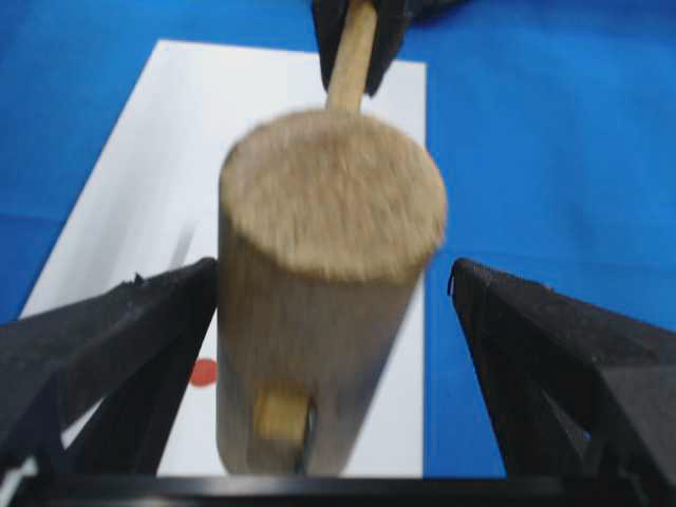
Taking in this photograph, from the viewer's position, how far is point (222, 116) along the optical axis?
49.8 centimetres

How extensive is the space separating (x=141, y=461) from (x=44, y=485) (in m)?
0.04

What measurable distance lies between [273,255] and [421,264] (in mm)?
26

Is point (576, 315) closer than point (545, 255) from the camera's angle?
Yes

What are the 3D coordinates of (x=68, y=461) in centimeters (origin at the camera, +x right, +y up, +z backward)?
(-3.8, -3.1, -9.7)

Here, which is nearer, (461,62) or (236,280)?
(236,280)

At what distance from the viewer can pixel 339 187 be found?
0.12m

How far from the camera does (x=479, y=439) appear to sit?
0.34m

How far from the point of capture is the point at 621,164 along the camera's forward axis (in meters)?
0.49

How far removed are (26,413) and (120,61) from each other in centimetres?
50.5

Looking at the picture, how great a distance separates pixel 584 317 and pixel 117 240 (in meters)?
0.35

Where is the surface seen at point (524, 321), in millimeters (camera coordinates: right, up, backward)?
(34, -12, -116)

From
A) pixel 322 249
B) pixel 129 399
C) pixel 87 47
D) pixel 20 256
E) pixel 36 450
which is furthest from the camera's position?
pixel 87 47

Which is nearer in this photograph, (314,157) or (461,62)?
(314,157)

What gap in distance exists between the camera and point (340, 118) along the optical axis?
0.14m

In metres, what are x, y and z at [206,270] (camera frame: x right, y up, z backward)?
(-0.028, -0.005, -0.157)

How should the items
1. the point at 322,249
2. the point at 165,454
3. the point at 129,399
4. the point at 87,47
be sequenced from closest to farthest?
the point at 322,249 → the point at 129,399 → the point at 165,454 → the point at 87,47

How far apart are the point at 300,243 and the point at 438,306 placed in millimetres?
292

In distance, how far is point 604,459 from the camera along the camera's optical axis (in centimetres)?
8.9

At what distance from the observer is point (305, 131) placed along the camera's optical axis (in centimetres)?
13.2

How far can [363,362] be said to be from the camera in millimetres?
135

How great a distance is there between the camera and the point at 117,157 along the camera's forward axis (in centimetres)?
46.5

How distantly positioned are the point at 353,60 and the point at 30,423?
156 mm
